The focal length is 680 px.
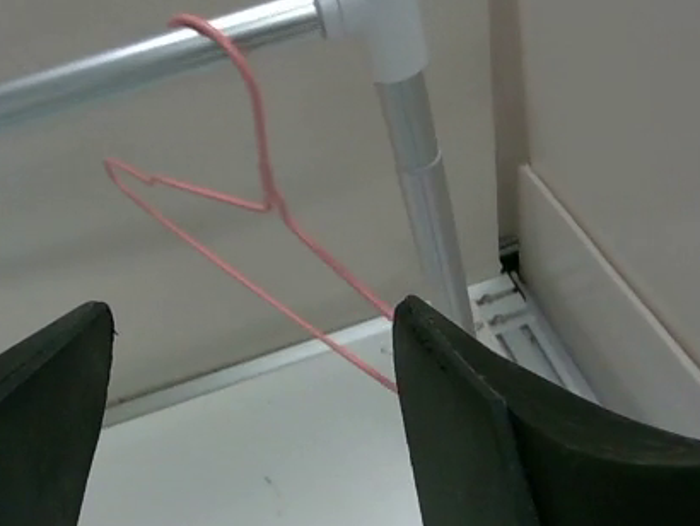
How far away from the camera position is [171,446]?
2.252 ft

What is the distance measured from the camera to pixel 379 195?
65.3cm

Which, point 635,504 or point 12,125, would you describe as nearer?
point 635,504

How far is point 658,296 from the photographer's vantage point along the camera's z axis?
0.502 meters

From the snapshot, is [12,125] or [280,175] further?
[280,175]

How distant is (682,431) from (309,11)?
1.462 feet

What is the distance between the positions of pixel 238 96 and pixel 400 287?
12.09 inches

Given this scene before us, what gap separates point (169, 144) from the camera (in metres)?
0.549

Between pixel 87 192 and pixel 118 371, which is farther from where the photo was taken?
pixel 118 371

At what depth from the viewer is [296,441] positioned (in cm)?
67.1

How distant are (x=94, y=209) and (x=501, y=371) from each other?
1.742 ft

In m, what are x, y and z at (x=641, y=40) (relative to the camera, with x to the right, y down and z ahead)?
(0.172, -0.133, 0.412)

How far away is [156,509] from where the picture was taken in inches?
25.42

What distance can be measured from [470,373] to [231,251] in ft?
1.856

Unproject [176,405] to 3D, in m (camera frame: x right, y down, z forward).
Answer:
(-0.187, 0.154, 0.721)

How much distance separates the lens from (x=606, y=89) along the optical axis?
1.534ft

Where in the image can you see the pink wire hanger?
(221, 198)

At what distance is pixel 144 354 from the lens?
2.335 ft
